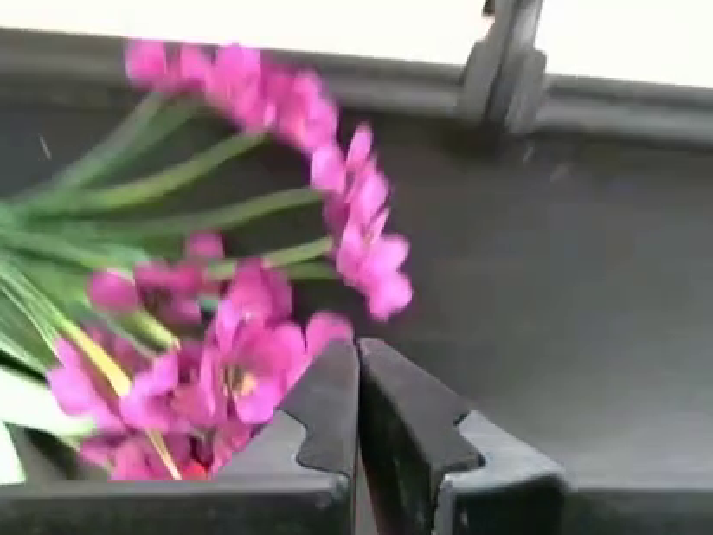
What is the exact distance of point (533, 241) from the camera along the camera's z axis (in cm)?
19.5

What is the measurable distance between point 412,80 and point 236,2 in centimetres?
7.7

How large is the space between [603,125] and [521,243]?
0.044 meters

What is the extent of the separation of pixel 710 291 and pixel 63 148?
0.766ft

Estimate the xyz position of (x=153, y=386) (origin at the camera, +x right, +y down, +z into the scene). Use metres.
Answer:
(-0.063, 0.037, 0.169)

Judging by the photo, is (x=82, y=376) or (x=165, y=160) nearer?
(x=82, y=376)

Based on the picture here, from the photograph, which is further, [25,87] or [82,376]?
[25,87]

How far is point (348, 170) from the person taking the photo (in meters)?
0.189

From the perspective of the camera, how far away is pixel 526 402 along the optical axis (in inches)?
7.42

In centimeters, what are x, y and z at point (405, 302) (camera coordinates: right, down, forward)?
(1.6, 1.1, 18.7)

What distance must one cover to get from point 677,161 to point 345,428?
6.81 inches

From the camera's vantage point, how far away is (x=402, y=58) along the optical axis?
18.8cm

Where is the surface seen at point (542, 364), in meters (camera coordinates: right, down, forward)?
(0.061, 0.032, 0.190)

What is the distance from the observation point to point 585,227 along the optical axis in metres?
0.194

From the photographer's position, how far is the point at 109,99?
20.2 centimetres

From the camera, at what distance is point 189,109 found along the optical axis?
0.652 feet

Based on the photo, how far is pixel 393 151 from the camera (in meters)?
0.199

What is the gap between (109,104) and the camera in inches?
8.02

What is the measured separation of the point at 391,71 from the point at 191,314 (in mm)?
105

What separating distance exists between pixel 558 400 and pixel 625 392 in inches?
0.84
